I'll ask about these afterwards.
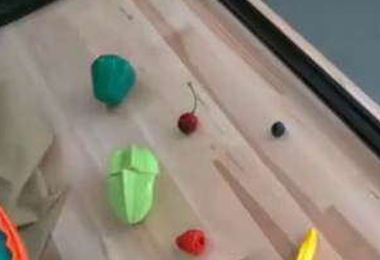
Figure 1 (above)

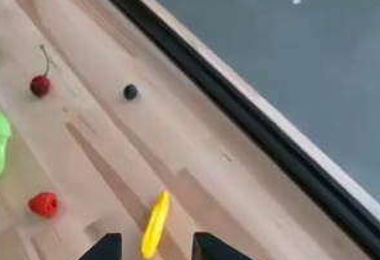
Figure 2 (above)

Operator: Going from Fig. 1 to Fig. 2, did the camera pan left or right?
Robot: Right.
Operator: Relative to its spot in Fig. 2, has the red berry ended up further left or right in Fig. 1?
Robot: Right.
